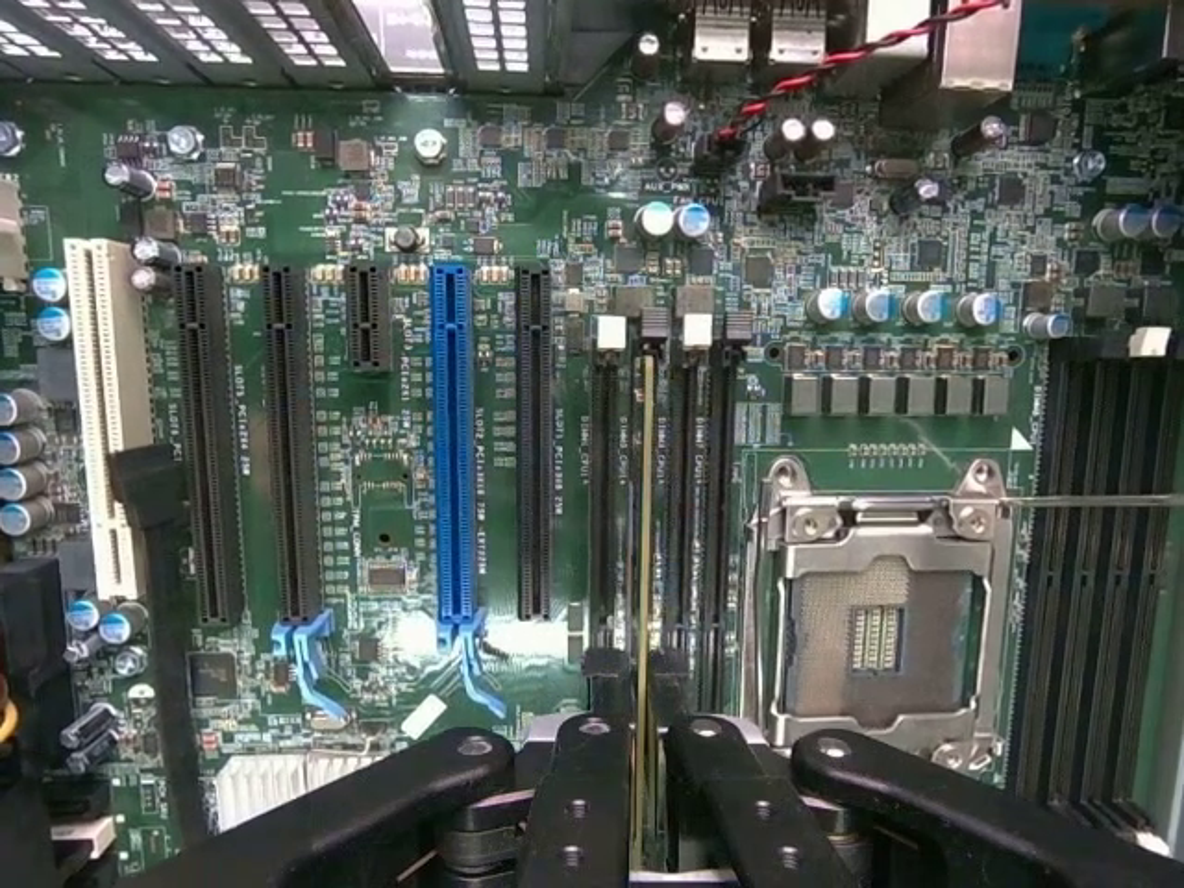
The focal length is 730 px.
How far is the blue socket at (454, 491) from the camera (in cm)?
18.7
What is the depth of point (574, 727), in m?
0.11
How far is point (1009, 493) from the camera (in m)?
0.20
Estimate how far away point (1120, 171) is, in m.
0.19
